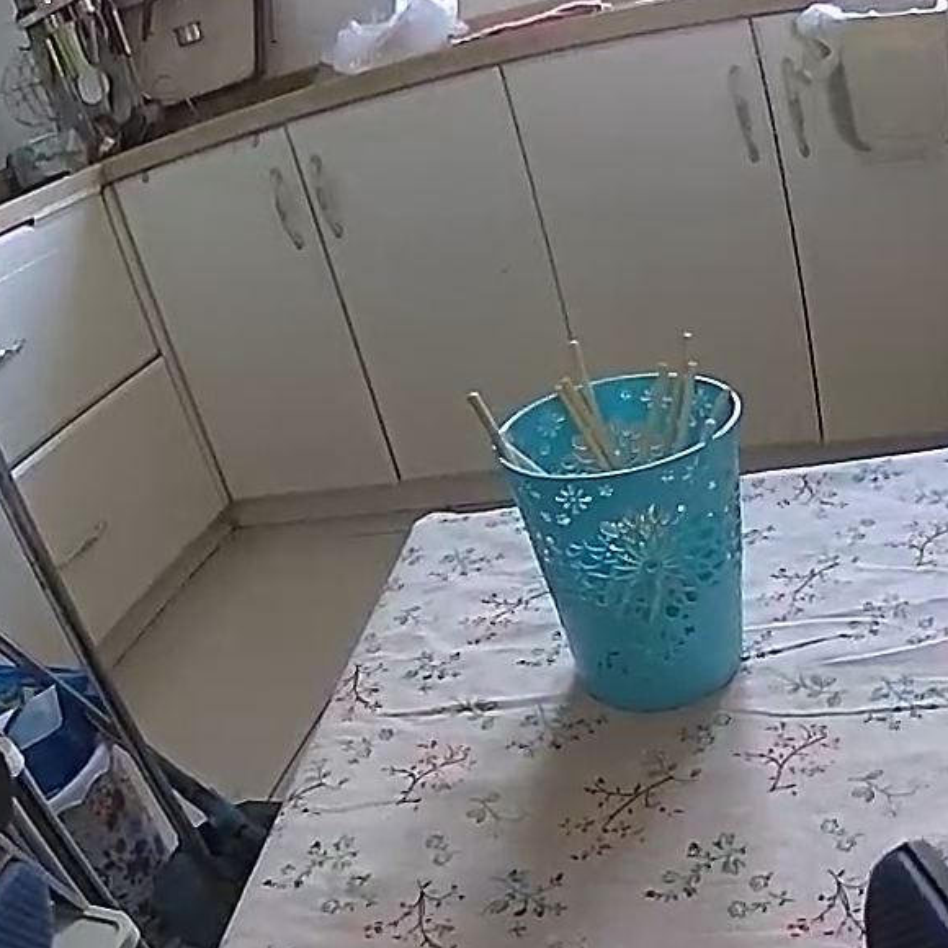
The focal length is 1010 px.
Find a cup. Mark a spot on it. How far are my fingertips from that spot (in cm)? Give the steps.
Where the fingertips would meet: at (467, 861), depth ≈ 12.9 cm
Cup: at (638, 535), depth ≈ 50.2 cm
Ahead = object depth - fingertip depth = 50.2 - 12.9 = 37.3 cm
Right of the fingertips ≈ 8.9 cm
Down from the fingertips ≈ -6.1 cm
Total distance = √(ahead² + right² + down²) = √(37.3² + 8.9² + (-6.1)²) = 38.8 cm
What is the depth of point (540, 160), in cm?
140.9
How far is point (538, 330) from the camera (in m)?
1.573
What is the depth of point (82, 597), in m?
1.578
